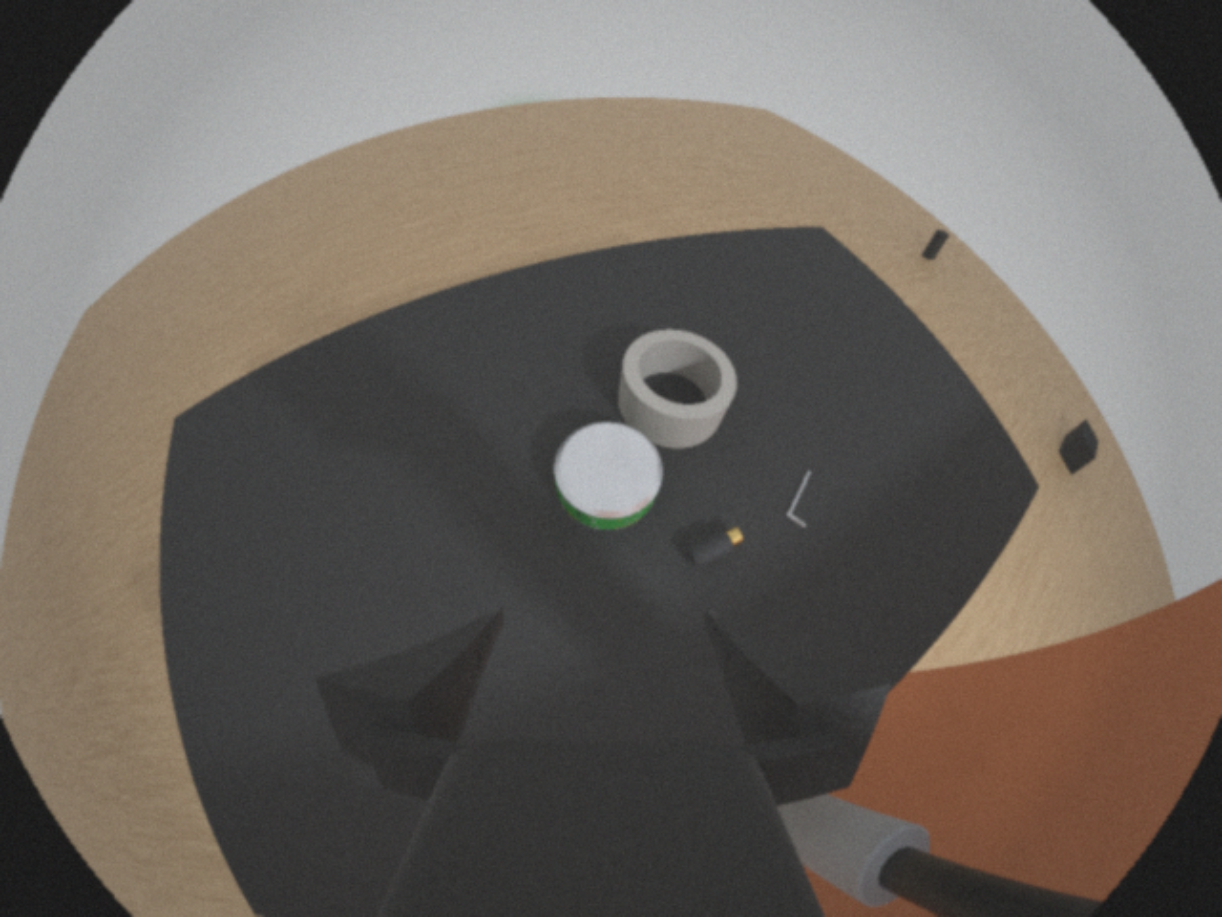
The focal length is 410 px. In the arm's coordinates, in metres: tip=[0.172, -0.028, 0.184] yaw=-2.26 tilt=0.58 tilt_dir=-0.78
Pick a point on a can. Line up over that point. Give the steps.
Can: at (608, 474)
Where the gripper would land: (591, 641)
Error right in the picture ≈ 0.009 m
Error up in the picture ≈ 0.123 m
Picture right, in the arm's axes = (cos(yaw), sin(yaw)) = (cos(-2.26), sin(-2.26)) = (-0.636, -0.772)
Picture up, in the arm's axes = (-sin(yaw), cos(yaw)) = (0.772, -0.636)
Move = error right · picture right + error up · picture up = 0.009 · (-0.636, -0.772) + 0.123 · (0.772, -0.636) = (0.089, -0.085) m
Goal = tip + move = (0.172, -0.028) + (0.089, -0.085) = (0.261, -0.113) m
Length of the move = √(0.089² + (-0.085)²) = 0.123 m
Already lined up (within 0.02 m)? 0.123 ≥ 0.02, so no
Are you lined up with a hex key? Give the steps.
Hex key: at (797, 499)
Where the gripper would land: (591, 641)
Error right in the picture ≈ 0.187 m
Error up in the picture ≈ 0.119 m
Picture right, in the arm's axes = (cos(yaw), sin(yaw)) = (cos(-2.26), sin(-2.26)) = (-0.636, -0.772)
Picture up, in the arm's axes = (-sin(yaw), cos(yaw)) = (0.772, -0.636)
Move = error right · picture right + error up · picture up = 0.187 · (-0.636, -0.772) + 0.119 · (0.772, -0.636) = (-0.027, -0.220) m
Goal = tip + move = (0.172, -0.028) + (-0.027, -0.220) = (0.145, -0.248) m
Length of the move = √((-0.027)² + (-0.220)²) = 0.222 m
Lined up (within 0.02 m)? 0.222 ≥ 0.02, so no
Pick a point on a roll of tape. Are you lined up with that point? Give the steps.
Roll of tape: at (678, 362)
Where the gripper would land: (591, 641)
Error right in the picture ≈ 0.080 m
Error up in the picture ≈ 0.259 m
Picture right, in the arm's axes = (cos(yaw), sin(yaw)) = (cos(-2.26), sin(-2.26)) = (-0.636, -0.772)
Picture up, in the arm's axes = (-sin(yaw), cos(yaw)) = (0.772, -0.636)
Move = error right · picture right + error up · picture up = 0.080 · (-0.636, -0.772) + 0.259 · (0.772, -0.636) = (0.149, -0.226) m
Goal = tip + move = (0.172, -0.028) + (0.149, -0.226) = (0.321, -0.254) m
Length of the move = √(0.149² + (-0.226)²) = 0.271 m
Lined up (within 0.02 m)? 0.271 ≥ 0.02, so no
